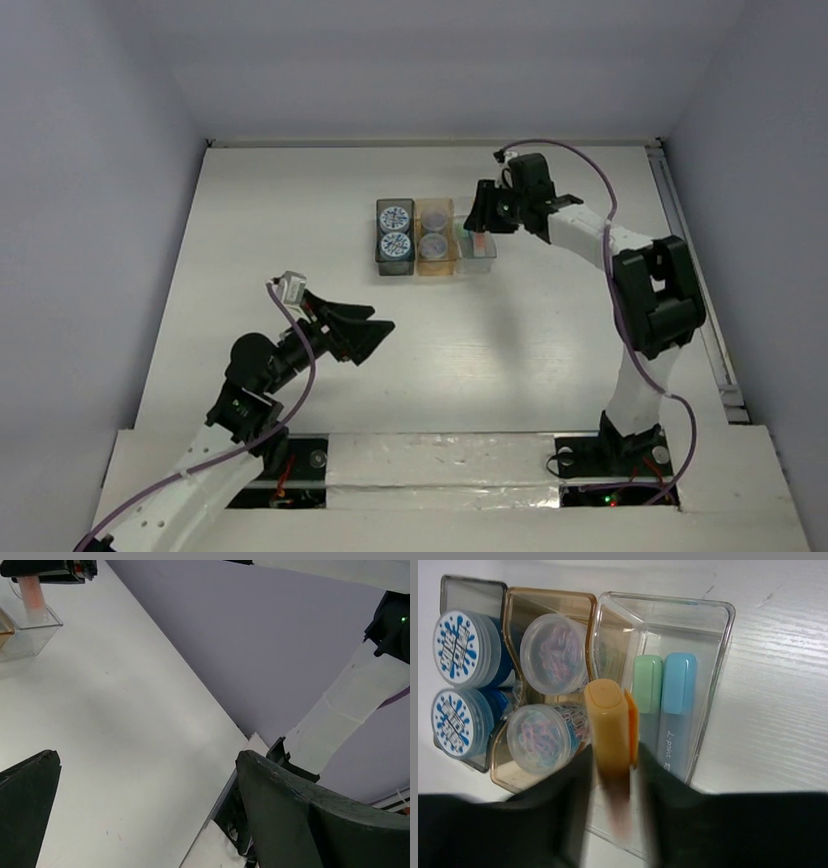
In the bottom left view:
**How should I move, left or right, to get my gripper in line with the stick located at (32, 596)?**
left

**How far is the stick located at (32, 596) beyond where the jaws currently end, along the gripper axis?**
261 millimeters

